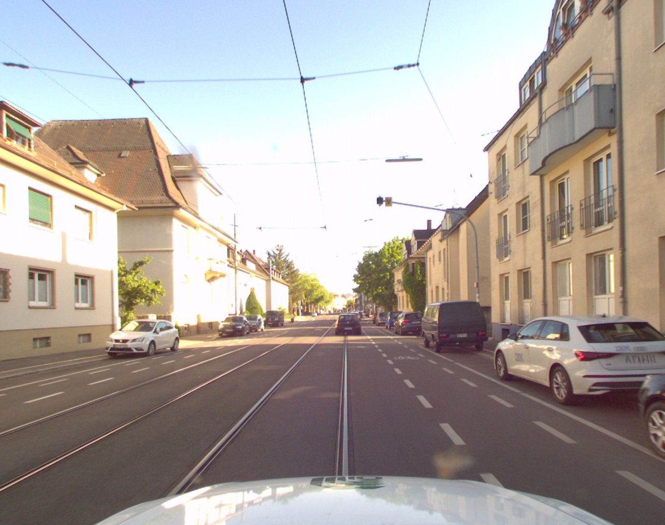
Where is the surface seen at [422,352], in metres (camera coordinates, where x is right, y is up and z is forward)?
(3.40, -3.39, 16.38)

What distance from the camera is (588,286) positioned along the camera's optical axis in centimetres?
1268

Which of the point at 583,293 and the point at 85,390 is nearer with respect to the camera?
the point at 85,390

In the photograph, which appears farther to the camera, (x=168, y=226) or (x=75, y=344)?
(x=168, y=226)

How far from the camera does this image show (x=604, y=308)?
12164 mm

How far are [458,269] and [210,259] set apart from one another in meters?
18.7

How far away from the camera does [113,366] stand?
44.9ft

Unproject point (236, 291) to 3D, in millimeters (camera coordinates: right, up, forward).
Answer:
(-9968, -3063, 46203)

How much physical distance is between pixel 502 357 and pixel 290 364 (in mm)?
6224

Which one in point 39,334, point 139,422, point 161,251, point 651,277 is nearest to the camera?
point 139,422

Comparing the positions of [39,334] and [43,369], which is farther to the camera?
[39,334]

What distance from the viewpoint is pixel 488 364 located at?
12654 mm

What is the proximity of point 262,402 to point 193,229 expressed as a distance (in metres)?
28.3

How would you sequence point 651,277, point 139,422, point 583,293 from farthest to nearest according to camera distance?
point 583,293
point 651,277
point 139,422

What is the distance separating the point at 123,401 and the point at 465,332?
1151 centimetres

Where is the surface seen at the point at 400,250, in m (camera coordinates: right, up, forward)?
(10.07, 1.64, 66.14)

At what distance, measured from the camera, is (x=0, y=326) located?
14.6 metres

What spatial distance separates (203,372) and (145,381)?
1606 millimetres

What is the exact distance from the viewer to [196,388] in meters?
9.13

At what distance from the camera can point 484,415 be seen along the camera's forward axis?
635 cm

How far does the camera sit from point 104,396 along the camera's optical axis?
838 cm

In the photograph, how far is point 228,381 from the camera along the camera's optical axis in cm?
991

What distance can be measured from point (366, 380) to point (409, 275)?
36.8 m
